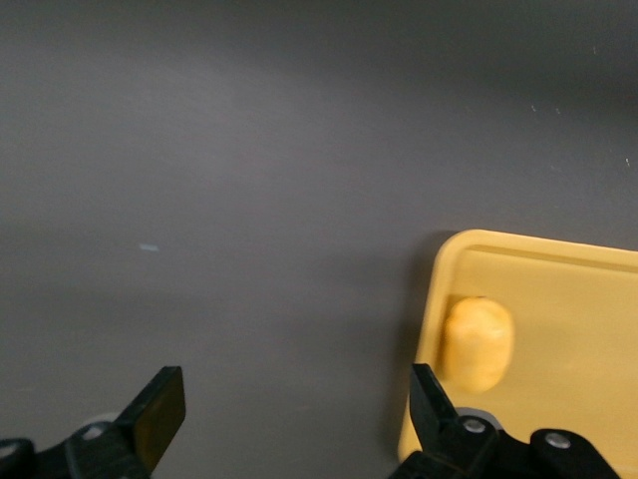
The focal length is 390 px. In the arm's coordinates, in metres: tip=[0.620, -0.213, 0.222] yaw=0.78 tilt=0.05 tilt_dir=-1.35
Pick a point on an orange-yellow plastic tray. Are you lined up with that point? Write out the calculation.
Orange-yellow plastic tray: at (570, 293)
Going straight down, the gripper lands at: (318, 276)
Gap right in the image ≈ 0.250 m
Gap up in the image ≈ -0.020 m
Image right, in the arm's axes = (cos(yaw), sin(yaw)) = (cos(0.78), sin(0.78)) = (0.711, 0.703)
Image up, in the arm's axes = (-sin(yaw), cos(yaw)) = (-0.703, 0.711)
Move = gap right · image right + gap up · image up = 0.250 · (0.711, 0.703) + (-0.020) · (-0.703, 0.711) = (0.192, 0.162) m
Target = tip + move = (0.620, -0.213) + (0.192, 0.162) = (0.812, -0.051) m
Distance to move = √(0.192² + 0.162²) = 0.251 m
Lined up (within 0.02 m)? 0.251 ≥ 0.02, so no
